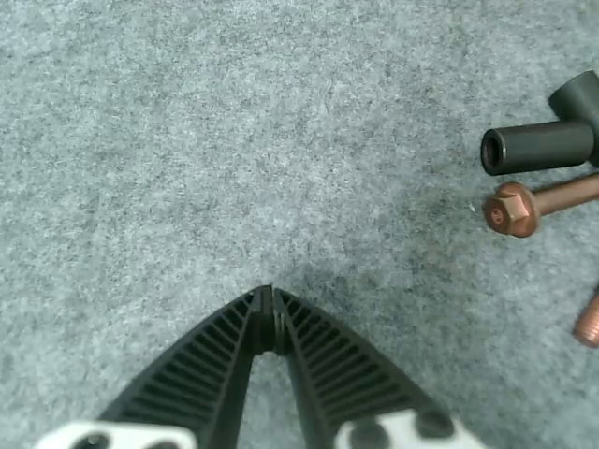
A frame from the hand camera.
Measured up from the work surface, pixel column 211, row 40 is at 0.0 centimetres.
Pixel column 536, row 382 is 0.0 centimetres above the work surface.
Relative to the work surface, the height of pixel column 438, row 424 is 7.7 centimetres.
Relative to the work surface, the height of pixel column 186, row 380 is 6.4 centimetres.
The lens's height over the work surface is 15.8 centimetres.
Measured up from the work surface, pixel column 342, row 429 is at 7.7 centimetres.
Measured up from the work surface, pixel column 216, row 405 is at 7.1 centimetres.
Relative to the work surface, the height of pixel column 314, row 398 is 6.9 centimetres.
